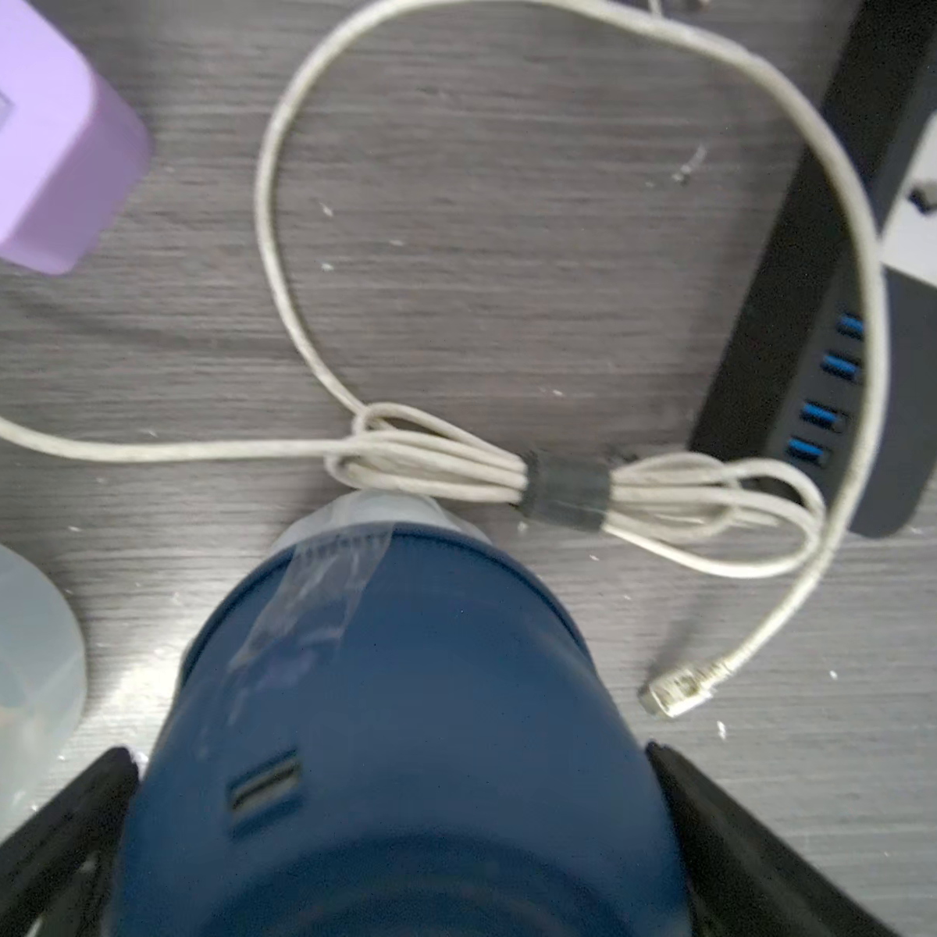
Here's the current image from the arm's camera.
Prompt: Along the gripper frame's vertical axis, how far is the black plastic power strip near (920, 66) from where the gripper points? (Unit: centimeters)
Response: 11.3cm up

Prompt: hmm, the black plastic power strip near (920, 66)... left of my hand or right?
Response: right

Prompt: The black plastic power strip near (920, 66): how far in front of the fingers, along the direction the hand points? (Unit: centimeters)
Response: 9.0cm

